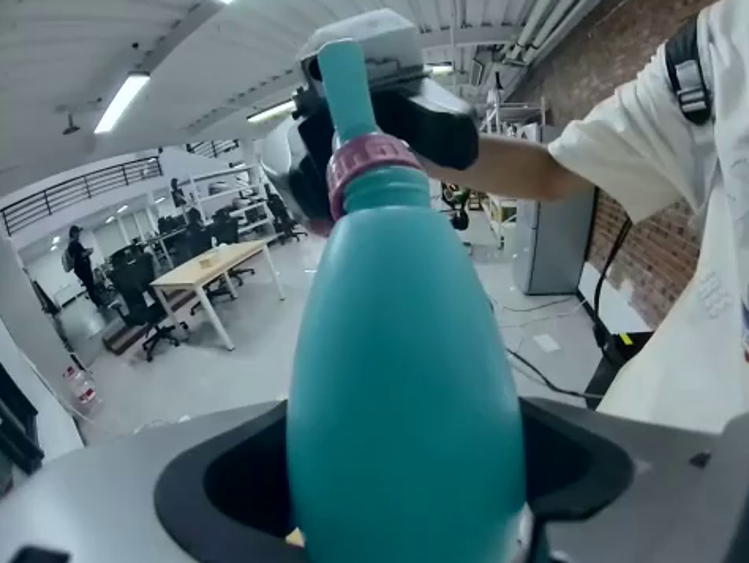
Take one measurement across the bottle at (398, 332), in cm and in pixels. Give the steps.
Real size ~ 6.5 cm
Opposite edges: (299, 332), (498, 332)
Size in the image = 498 - 299 = 199 px
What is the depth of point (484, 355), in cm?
6.9
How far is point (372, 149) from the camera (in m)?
0.079
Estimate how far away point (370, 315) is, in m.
0.067
